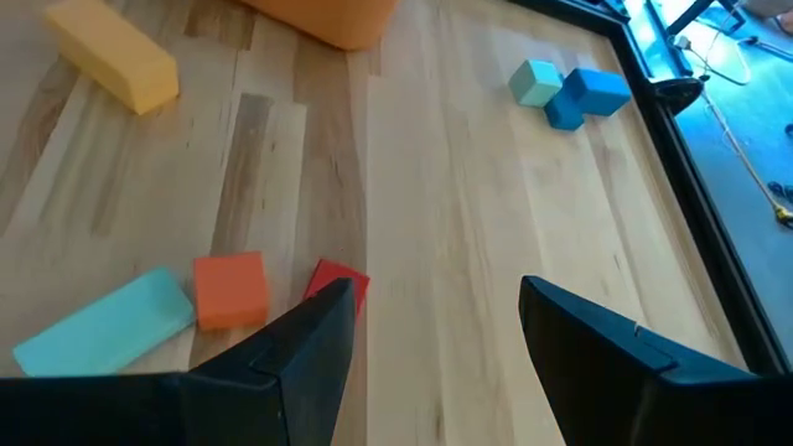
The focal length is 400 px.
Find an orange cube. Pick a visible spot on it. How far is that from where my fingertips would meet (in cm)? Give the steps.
Where the fingertips would meet: at (443, 293), depth ≈ 10.9 cm
Orange cube: at (232, 288), depth ≈ 18.4 cm
Forward = object depth - fingertip depth = 18.4 - 10.9 = 7.5 cm
Right of the fingertips ≈ -9.0 cm
Down from the fingertips ≈ 1.1 cm
Total distance = √(forward² + right² + down²) = √(7.5² + (-9.0)² + 1.1²) = 11.8 cm
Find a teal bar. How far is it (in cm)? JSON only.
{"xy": [105, 325], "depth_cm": 17.3}
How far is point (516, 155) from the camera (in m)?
0.342
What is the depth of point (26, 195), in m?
0.197
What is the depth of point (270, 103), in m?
0.275
